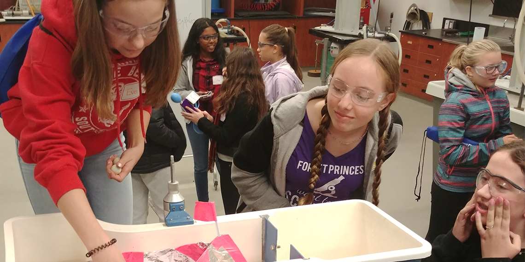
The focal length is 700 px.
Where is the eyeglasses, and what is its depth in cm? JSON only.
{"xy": [132, 29], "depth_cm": 168.8}
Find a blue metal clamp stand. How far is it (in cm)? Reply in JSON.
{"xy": [175, 203], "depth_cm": 174.3}
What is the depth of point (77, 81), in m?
1.70
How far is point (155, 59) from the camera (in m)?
1.87
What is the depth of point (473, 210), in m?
2.06
